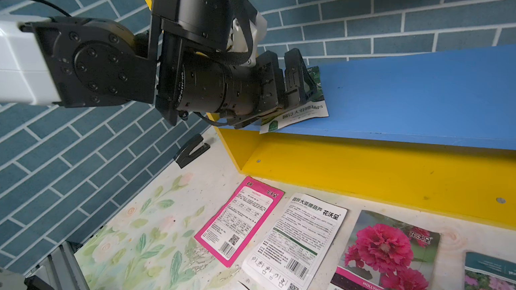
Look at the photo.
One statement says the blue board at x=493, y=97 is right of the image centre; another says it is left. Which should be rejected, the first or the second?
the second

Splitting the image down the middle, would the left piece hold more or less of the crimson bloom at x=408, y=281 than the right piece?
less

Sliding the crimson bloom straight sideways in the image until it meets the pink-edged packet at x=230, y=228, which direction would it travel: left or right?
left

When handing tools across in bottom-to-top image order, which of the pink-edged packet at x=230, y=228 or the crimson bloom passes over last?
the pink-edged packet

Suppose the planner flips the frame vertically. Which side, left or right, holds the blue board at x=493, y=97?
right

